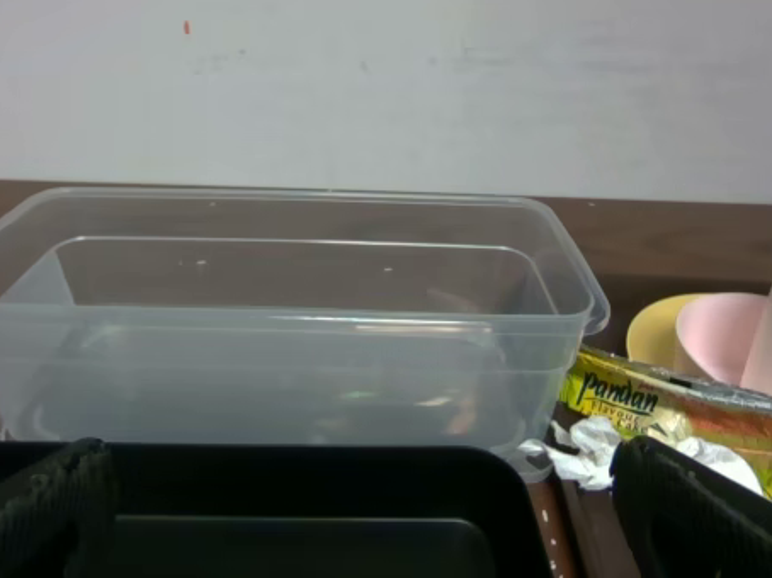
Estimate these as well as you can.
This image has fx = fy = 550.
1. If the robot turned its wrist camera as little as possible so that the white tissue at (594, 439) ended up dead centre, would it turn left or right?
right
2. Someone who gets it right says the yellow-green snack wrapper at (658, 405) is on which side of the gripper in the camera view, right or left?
right
